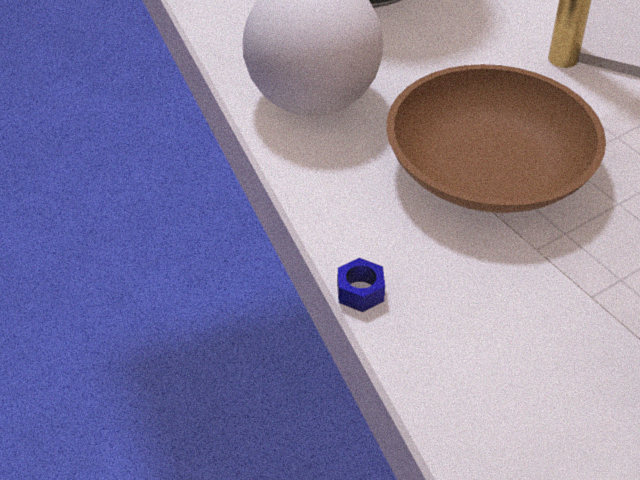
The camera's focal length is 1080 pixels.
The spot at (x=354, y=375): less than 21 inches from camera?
Yes.

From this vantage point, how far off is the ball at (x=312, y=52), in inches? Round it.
About 16 inches.

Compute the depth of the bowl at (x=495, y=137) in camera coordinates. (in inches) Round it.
About 17 inches.

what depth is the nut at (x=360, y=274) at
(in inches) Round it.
About 15 inches.

